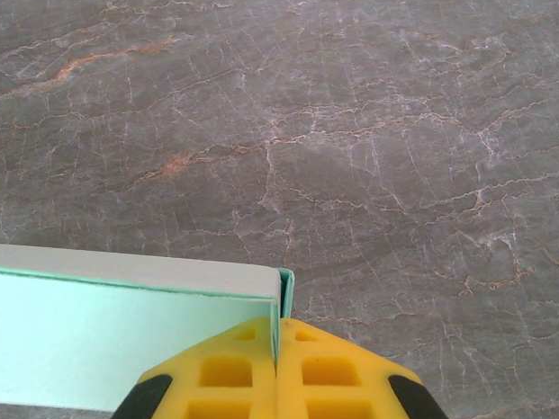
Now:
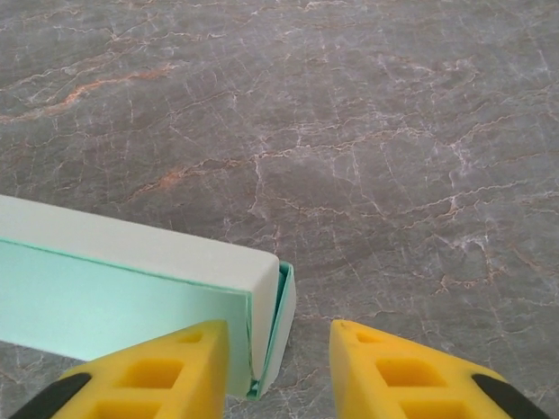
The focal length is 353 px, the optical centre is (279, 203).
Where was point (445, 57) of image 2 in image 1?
[473, 33]
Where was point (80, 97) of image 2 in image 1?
[73, 73]
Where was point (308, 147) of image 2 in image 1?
[323, 132]
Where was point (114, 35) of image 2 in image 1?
[109, 3]
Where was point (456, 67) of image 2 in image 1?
[486, 46]
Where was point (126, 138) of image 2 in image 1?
[125, 119]
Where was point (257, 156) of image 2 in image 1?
[268, 141]
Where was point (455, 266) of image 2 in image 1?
[480, 266]
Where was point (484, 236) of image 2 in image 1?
[512, 234]
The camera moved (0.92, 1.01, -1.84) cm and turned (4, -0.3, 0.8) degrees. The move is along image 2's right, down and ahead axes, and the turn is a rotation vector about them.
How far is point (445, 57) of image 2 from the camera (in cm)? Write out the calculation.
Match in image 1: (473, 33)
Lens distortion: small
Corrected for the turn = (473, 33) rotated by (-4, 0.3, -0.8) degrees = (467, 59)
Shift in x = 467 - 445 = 22 px
Pixels from centre = 467 - 279 = 188 px
Depth = (focal length * move right - pixels from centre * move ahead) / shift = (353 * 0.92 - 188 * (-1.84)) / 22 = (324.76 - (-345.92)) / 22 = 670.68 / 22 = 30.5 cm
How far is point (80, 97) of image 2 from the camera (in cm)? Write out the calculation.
Match in image 1: (73, 73)
Lens distortion: small
Corrected for the turn = (73, 73) rotated by (-4, 0.3, -0.8) degrees = (78, 103)
Shift in y = 103 - 97 = 6 px, too small to triangulate
Depth by eye ~ 27.6 cm
